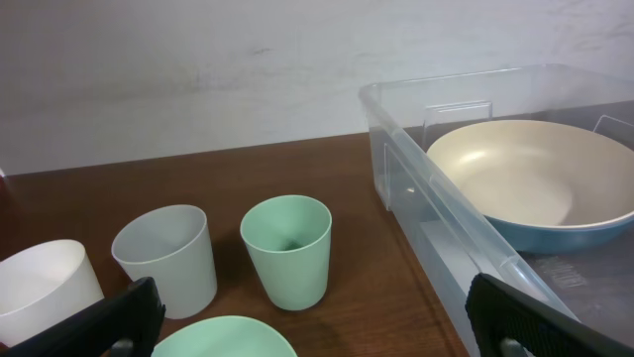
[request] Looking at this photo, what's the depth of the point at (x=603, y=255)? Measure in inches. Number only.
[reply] 12.3
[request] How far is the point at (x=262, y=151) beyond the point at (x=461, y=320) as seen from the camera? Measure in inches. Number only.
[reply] 13.5
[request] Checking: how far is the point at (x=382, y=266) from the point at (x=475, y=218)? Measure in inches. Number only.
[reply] 6.5
